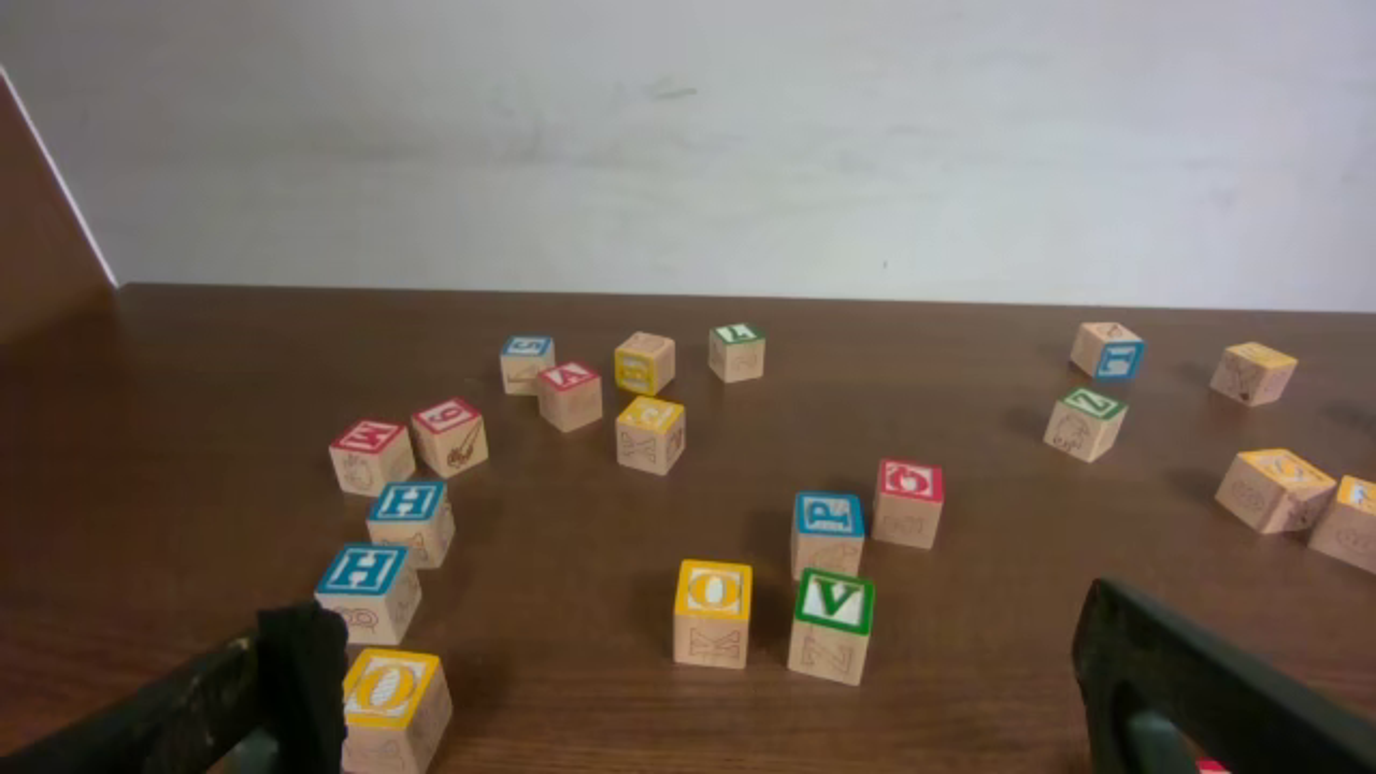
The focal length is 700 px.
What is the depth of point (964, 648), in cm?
29.9
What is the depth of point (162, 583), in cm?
32.6
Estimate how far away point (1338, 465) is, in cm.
41.4
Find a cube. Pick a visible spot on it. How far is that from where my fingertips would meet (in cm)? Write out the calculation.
Where the fingertips would meet: at (681, 635), depth ≈ 9.5 cm
Cube: at (833, 613), depth ≈ 27.6 cm
Forward = object depth - fingertip depth = 27.6 - 9.5 = 18.1 cm
Right of the fingertips ≈ 5.8 cm
Down from the fingertips ≈ 5.5 cm
Distance = sqrt(forward^2 + right^2 + down^2) = sqrt(18.1^2 + 5.8^2 + 5.5^2) = 19.8 cm
